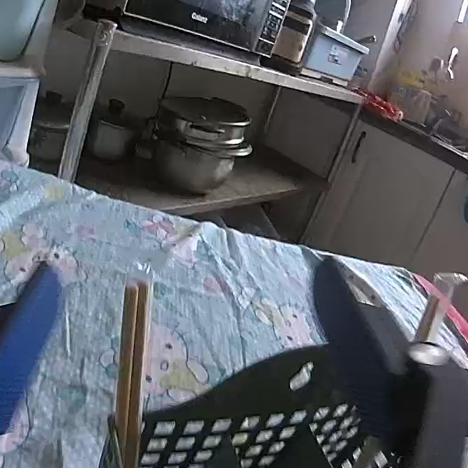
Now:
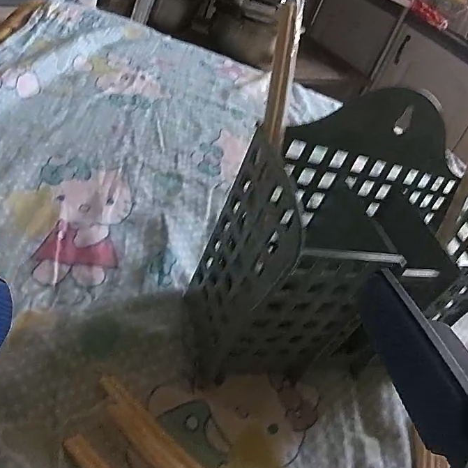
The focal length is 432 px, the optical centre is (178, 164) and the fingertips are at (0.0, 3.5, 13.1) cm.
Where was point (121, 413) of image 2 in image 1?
out of view
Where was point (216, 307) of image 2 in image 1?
out of view
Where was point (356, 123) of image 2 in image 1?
[239, 391]
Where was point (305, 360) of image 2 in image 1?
out of view
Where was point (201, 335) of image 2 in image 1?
out of view
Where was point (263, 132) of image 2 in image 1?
[117, 430]
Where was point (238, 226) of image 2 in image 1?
out of view
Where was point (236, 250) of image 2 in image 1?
out of view
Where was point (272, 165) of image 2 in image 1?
out of view
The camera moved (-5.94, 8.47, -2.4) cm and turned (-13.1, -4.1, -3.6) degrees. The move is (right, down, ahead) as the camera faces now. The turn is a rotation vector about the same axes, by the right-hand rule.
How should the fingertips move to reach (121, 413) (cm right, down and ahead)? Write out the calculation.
Same point in image 1: out of view, so can't triangulate
Depth: about 17.7 cm
Right of the camera: about -2.7 cm
Down from the camera: about 11.7 cm
Offset = (right, down, depth) - fingertips = (-2.7, 11.7, 17.7) - (0.0, 3.5, 13.1) = (-2.7, 8.2, 4.6) cm
Between the fingers? no
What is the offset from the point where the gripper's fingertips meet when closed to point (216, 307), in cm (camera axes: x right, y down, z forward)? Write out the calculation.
Same point in image 1: out of view, so can't triangulate
Depth: about 21.1 cm
Right of the camera: about 1.9 cm
Down from the camera: about 7.3 cm
Offset = (right, down, depth) - fingertips = (1.9, 7.3, 21.1) - (0.0, 3.5, 13.1) = (1.9, 3.8, 8.0) cm
Between the fingers? no
